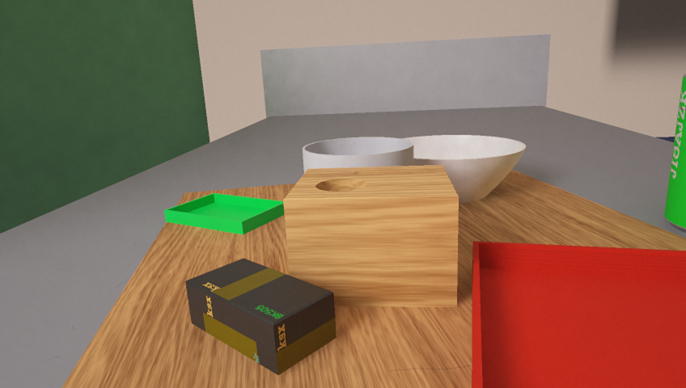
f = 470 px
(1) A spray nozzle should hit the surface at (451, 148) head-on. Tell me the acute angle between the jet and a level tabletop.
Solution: 31°
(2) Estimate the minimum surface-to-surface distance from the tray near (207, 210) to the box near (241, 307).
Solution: 11.0 cm
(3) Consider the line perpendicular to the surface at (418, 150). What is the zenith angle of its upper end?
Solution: 59°
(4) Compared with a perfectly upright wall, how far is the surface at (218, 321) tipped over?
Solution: 0°
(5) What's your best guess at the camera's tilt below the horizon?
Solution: 15°
